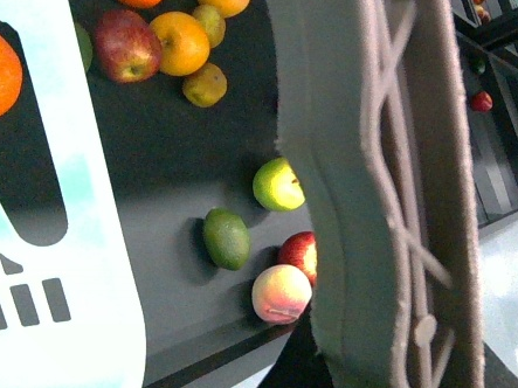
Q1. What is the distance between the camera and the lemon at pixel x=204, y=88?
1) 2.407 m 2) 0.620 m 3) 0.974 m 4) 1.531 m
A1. 2

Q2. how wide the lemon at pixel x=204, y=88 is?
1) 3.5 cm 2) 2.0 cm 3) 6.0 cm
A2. 3

